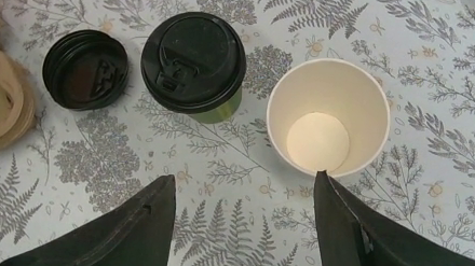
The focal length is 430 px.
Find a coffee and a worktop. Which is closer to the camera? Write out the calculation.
Coffee: pixel (193, 65), depth ≈ 35.1 cm
Worktop: pixel (463, 114), depth ≈ 43.9 cm
Comparison: 35.1 < 43.9
Closer to the camera: coffee
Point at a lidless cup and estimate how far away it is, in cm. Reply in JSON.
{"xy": [327, 117], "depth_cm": 41.2}
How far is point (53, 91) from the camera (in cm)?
45.4
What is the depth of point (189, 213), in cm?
43.9
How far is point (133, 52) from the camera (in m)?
0.488
